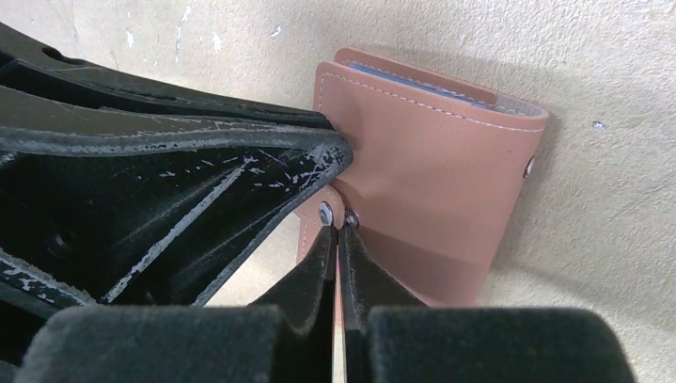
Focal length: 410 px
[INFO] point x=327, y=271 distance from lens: 100 millimetres
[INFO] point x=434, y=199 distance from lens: 127 millimetres
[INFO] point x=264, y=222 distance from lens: 125 millimetres
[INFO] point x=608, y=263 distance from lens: 121 millimetres
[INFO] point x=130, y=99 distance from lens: 103 millimetres
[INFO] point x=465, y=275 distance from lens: 132 millimetres
